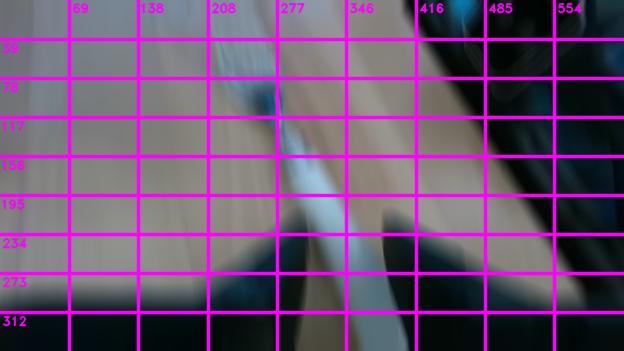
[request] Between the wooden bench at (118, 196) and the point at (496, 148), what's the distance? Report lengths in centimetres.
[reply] It comes to 15.6 cm.
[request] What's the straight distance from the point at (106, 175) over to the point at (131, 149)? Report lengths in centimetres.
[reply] Close to 1.2 cm.
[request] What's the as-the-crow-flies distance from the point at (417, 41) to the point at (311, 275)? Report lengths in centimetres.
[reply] approx 13.6 cm
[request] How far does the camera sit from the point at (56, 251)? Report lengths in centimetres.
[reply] 9.4 cm from the camera.
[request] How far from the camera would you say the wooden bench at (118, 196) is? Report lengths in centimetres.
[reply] Approximately 10.4 cm.
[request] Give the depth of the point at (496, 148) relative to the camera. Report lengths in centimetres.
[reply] I'd estimate 14.5 cm.
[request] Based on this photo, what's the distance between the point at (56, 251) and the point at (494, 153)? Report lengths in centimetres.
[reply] Estimated: 17.1 cm.
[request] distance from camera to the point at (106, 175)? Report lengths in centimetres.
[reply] The point at (106, 175) sits about 10.6 cm away.
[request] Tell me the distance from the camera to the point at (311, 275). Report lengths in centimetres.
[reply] Close to 10.4 cm.
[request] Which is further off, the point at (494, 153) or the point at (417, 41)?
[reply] It would be the point at (417, 41).
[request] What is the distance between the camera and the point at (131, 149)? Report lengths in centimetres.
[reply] It's roughly 11.2 cm from the lens.
